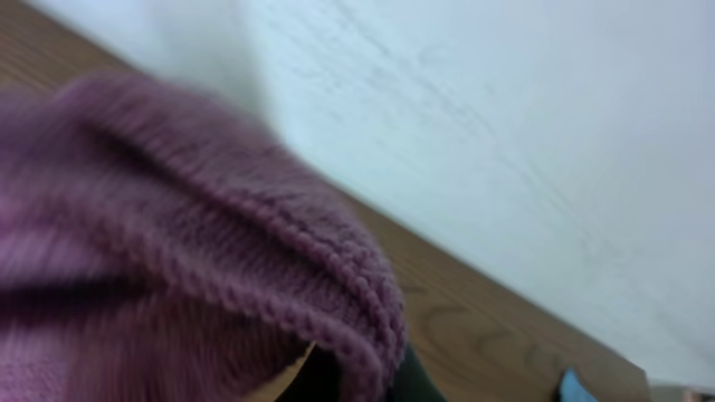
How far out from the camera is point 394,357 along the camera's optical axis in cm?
6.8

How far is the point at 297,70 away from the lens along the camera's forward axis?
12.68 inches

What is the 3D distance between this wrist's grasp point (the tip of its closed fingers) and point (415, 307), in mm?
363

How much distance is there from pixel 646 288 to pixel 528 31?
0.52 meters

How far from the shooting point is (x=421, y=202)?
1.491 ft

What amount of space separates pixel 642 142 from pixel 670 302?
0.43 meters

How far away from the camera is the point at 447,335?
46.2 centimetres

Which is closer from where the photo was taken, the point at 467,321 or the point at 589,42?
the point at 589,42

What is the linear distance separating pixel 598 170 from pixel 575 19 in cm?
18.4

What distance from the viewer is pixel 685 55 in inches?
11.05

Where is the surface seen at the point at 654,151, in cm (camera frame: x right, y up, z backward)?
(29.4, 5.1, -35.9)

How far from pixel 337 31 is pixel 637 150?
31.5 cm

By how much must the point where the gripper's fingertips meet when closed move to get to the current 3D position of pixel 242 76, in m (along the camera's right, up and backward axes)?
(-0.106, 0.148, -0.235)

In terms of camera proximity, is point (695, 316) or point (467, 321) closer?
point (467, 321)

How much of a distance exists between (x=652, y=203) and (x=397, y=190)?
300 mm

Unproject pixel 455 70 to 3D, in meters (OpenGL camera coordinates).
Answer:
(0.082, 0.113, -0.311)

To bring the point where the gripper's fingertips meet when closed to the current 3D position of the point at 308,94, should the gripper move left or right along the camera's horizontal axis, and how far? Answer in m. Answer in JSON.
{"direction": "left", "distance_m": 0.047}

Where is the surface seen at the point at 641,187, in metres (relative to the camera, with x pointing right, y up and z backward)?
(0.315, 0.017, -0.401)

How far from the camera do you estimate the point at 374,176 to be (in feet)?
1.39

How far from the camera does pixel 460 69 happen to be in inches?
12.18

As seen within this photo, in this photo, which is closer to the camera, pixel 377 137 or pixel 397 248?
pixel 377 137

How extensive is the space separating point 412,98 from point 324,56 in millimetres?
89

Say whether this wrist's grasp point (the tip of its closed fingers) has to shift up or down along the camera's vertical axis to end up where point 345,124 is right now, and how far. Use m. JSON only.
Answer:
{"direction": "up", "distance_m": 0.112}

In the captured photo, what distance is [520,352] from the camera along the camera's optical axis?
1.833ft

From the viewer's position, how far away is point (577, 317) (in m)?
0.69

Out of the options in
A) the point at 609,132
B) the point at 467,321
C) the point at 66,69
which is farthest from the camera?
the point at 467,321

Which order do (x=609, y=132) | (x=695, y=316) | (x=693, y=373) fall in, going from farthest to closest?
(x=693, y=373)
(x=695, y=316)
(x=609, y=132)
